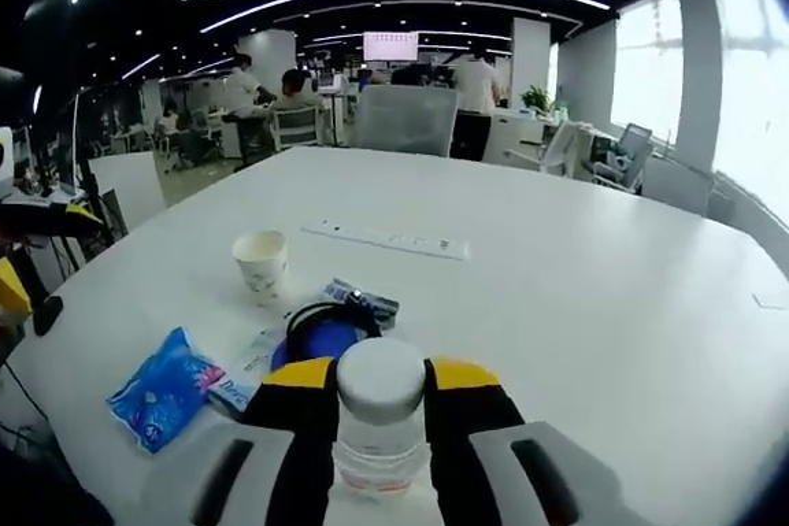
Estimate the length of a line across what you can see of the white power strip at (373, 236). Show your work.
Physical size ≈ 31.2 cm
Edge pixels: (302, 226), (467, 251)
Size in pixels = √((467 − 302)² + (251 − 226)²) = 167 px
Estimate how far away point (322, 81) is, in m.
3.49
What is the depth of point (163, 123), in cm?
356.0
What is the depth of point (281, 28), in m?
4.94
